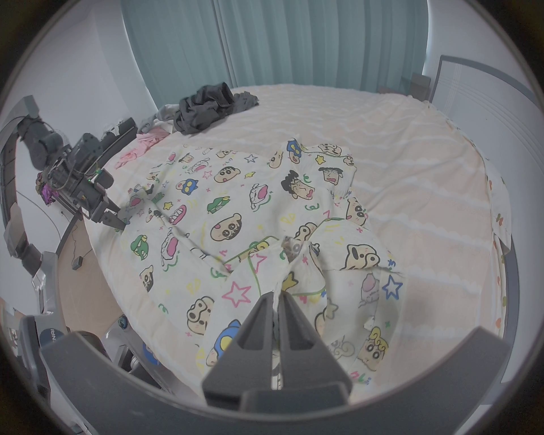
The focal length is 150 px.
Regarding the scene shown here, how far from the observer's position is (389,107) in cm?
34.5

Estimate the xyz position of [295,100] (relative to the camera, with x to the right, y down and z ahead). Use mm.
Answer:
(115, -559, 579)

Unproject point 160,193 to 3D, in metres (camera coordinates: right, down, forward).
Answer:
(-0.264, -0.057, 0.295)

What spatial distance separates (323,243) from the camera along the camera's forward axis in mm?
170

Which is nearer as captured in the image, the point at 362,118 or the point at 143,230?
the point at 143,230

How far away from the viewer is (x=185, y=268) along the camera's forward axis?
0.551 ft

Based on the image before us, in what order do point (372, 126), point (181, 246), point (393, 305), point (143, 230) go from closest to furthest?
point (393, 305) < point (181, 246) < point (143, 230) < point (372, 126)

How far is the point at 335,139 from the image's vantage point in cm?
32.0

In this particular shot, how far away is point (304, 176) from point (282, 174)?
0.039 meters

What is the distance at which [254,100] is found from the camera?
0.567 meters

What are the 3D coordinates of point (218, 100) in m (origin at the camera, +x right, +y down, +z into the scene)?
(-0.222, -0.483, 0.487)

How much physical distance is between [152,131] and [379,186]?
86.2 cm

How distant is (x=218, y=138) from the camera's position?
0.411 m

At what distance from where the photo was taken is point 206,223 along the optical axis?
21.7 cm

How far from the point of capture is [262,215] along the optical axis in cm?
20.3

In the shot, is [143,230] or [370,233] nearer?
[370,233]

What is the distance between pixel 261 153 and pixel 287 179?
133mm

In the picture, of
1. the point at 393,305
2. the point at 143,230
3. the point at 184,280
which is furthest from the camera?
the point at 143,230

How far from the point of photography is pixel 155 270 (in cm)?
17.2

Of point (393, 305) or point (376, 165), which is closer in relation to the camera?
point (393, 305)

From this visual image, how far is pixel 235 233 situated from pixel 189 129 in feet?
1.633

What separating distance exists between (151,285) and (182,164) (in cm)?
31.5

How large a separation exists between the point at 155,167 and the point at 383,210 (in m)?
0.575
